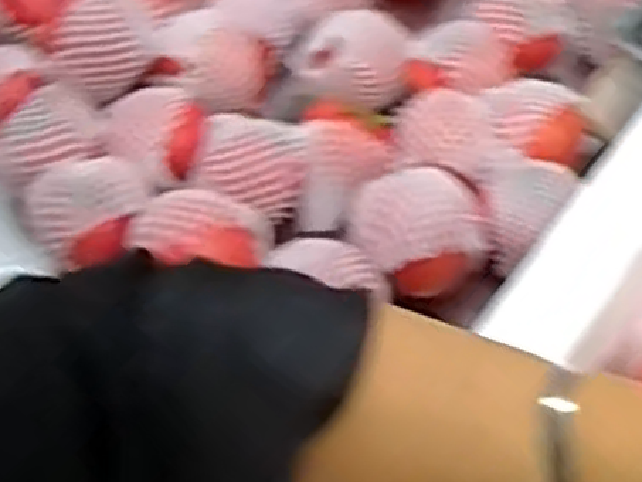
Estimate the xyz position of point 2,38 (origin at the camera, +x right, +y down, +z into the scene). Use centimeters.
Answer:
(-25.6, -16.2, 78.8)

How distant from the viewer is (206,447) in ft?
0.864

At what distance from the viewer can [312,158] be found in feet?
2.263

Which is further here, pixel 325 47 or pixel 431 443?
pixel 325 47

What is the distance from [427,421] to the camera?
257mm

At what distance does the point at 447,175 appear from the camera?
2.243ft

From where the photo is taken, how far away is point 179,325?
270mm

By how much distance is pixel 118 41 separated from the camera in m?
0.738

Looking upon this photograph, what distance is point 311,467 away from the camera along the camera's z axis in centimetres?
25.7

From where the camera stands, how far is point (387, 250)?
2.081 ft

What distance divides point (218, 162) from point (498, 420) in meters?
0.464

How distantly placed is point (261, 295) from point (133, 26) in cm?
51.2

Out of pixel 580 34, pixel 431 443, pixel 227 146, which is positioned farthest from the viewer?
pixel 580 34

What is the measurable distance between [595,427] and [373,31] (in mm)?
552

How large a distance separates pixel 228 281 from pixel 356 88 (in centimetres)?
49.6

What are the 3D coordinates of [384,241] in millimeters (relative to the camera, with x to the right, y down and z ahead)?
(42, 0, 638)

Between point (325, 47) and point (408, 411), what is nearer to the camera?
point (408, 411)

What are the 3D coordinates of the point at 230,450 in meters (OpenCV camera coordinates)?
(-0.024, 0.055, 0.264)

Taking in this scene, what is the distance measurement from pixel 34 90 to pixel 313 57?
21.2 centimetres

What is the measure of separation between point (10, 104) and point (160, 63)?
0.382ft

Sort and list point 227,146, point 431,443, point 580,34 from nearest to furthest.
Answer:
1. point 431,443
2. point 227,146
3. point 580,34

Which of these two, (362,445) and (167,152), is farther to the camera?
(167,152)

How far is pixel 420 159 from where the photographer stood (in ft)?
2.277
